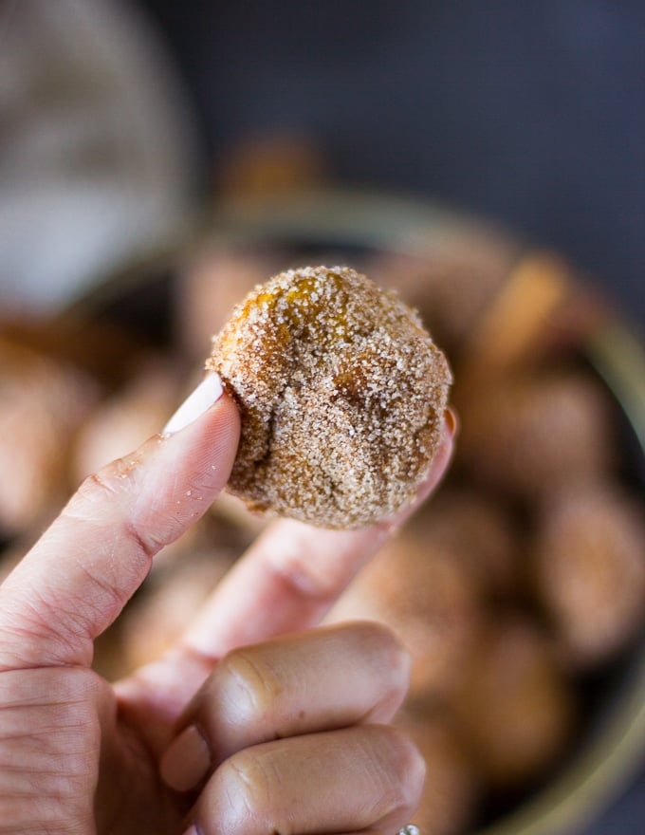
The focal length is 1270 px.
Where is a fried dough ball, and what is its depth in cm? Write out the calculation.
Pixel: (330, 398)
Edge pixels: (305, 267), (359, 527)
Apparent size = sqrt((359 - 305)^2 + (527 - 267)^2) = 266 px
Physical size ≈ 3.9 cm
Distance from the camera = focal length * physical size / apparent size = 1270 * 3.9 / 266 = 18.6 cm
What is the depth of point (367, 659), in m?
0.210
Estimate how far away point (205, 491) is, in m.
0.182
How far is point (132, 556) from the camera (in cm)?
18.5
